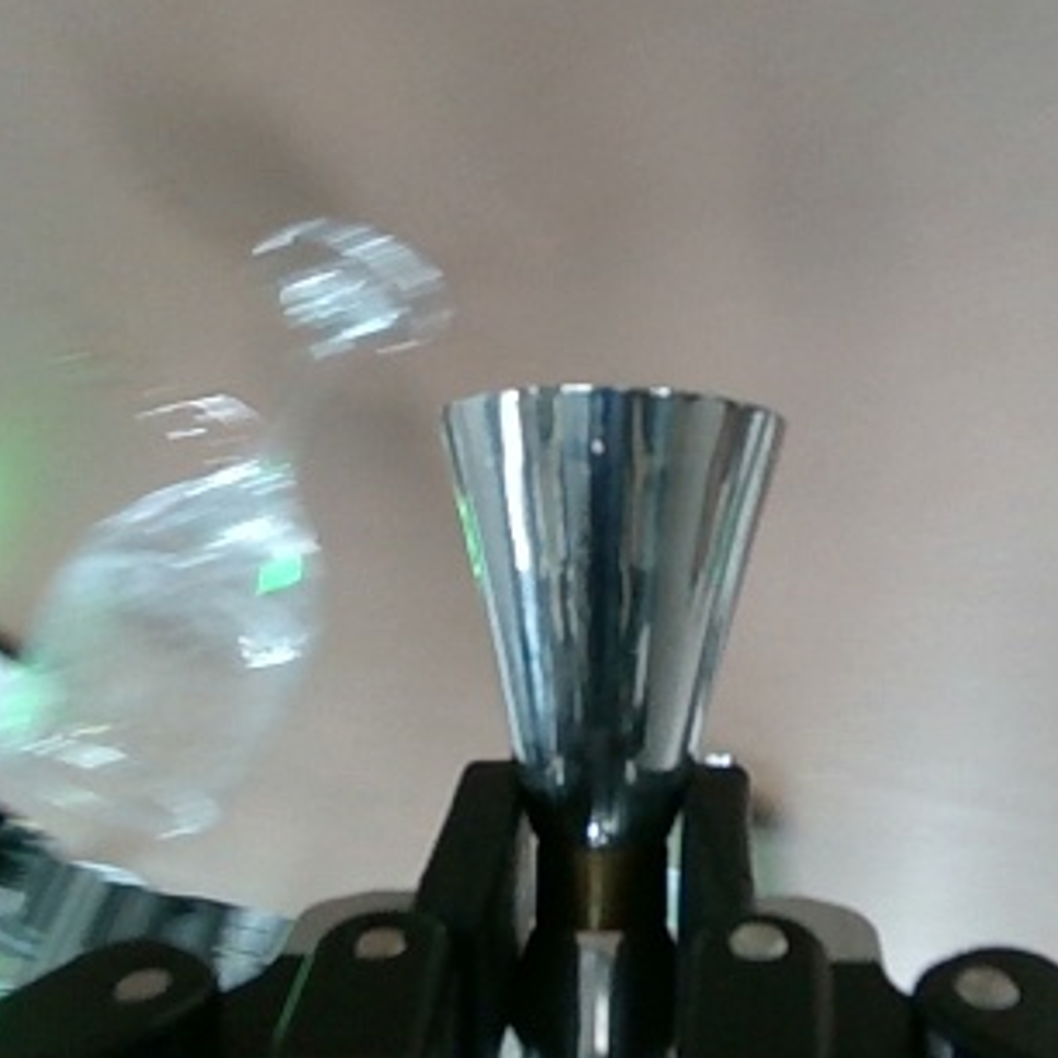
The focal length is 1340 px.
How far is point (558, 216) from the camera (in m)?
0.440
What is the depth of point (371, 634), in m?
0.767
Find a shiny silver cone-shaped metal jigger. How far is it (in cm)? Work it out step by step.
Position in the image: (610, 503)
Endpoints: (613, 388), (613, 845)
Apparent span = 845 − 388 = 457 px
Real span ≈ 5.0 cm
Distance from the camera = focal length × real span ÷ apparent span = 1340 × 5.0 ÷ 457 = 14.7 cm
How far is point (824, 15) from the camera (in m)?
0.352
